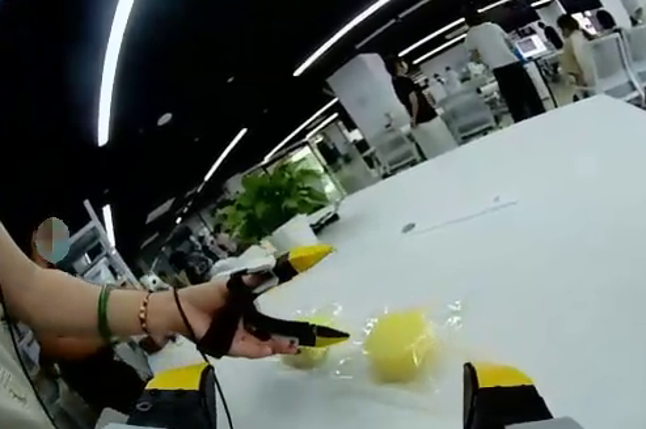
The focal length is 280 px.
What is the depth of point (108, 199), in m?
3.269
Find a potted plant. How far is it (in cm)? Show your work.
Location: (274, 202)
Edge pixels: (268, 236), (282, 164)
Size in pixels = sqrt((282 - 268)**2 + (236 - 164)**2) = 73 px
Real size ~ 24.4 cm
Depth = focal length * real size / size in pixels = 280 * 24.4 / 73 = 93.6 cm
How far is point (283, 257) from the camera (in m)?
0.306
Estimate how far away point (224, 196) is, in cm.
543.5
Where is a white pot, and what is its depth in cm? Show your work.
Location: (294, 234)
Edge pixels: (275, 245), (310, 228)
Size in pixels = sqrt((310 - 275)**2 + (245 - 228)**2) = 39 px
Real size ~ 13.3 cm
Depth = focal length * real size / size in pixels = 280 * 13.3 / 39 = 95.5 cm
